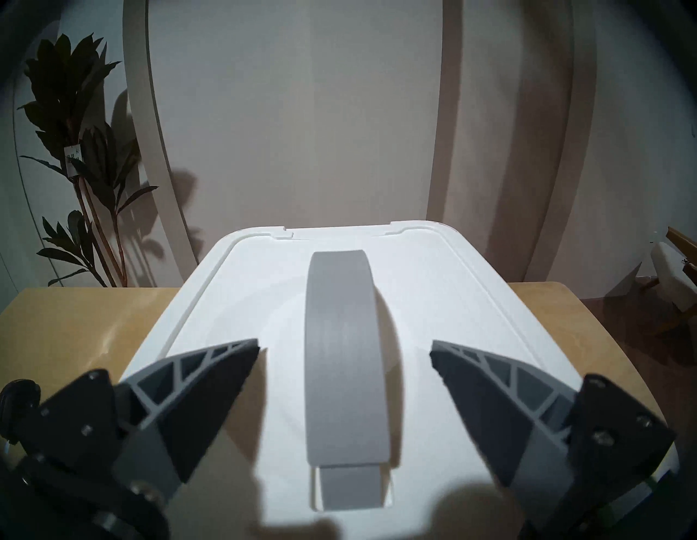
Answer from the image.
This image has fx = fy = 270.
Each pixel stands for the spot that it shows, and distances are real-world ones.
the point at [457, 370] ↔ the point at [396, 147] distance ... 1159 mm.
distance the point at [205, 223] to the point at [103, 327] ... 1206 mm.
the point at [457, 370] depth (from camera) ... 92 mm.
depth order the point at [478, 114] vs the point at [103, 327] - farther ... The point at [478, 114].
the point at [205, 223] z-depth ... 1459 mm.
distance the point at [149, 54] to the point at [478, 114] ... 1630 mm.
